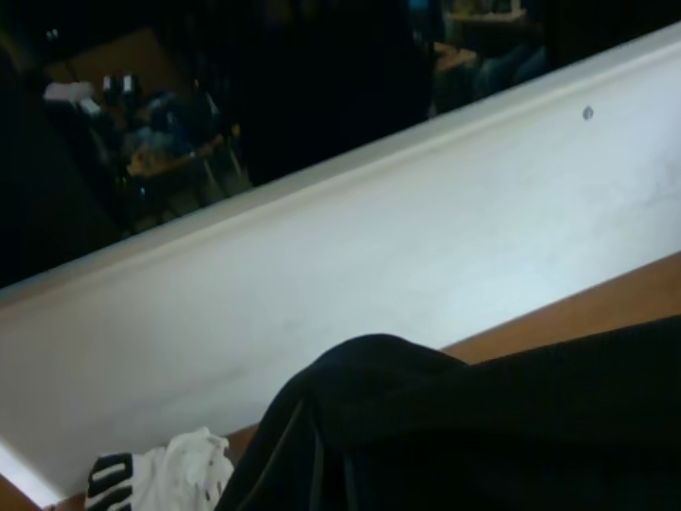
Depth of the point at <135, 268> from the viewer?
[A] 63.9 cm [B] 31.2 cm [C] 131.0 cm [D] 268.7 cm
A
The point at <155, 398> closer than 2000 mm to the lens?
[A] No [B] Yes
B
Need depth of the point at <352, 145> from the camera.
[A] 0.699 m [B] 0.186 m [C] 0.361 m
A
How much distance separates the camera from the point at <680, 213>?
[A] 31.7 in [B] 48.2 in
A
